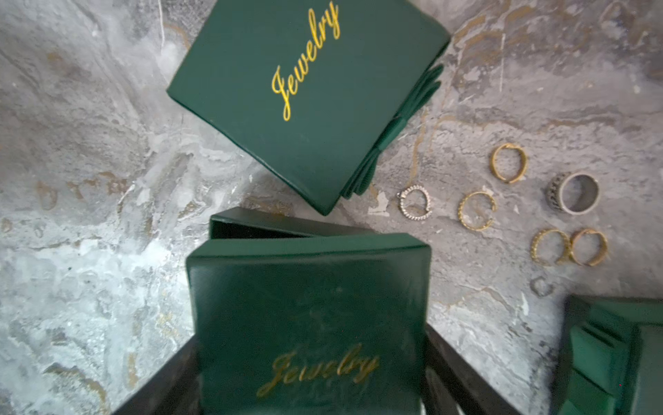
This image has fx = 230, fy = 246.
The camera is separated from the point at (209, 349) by 8 cm.
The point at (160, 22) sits 13 cm from the camera.
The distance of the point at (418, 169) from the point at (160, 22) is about 16 cm.
